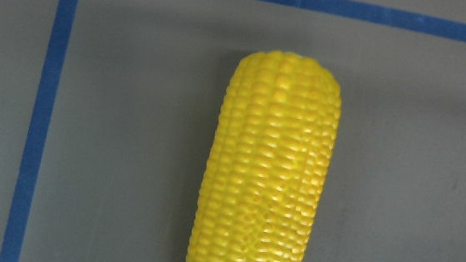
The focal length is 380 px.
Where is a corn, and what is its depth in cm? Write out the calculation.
Position in the image: (280, 111)
Endpoints: (199, 191), (313, 221)
Span in the image = √((313 − 199)² + (221 − 191)²) = 118 px
Physical span ≈ 4.9 cm
Distance = focal length × physical span ÷ span in the image = 380 × 4.9 ÷ 118 = 15.8 cm
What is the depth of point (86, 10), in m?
0.199
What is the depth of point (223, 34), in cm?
19.9
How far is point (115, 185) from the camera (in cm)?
19.4
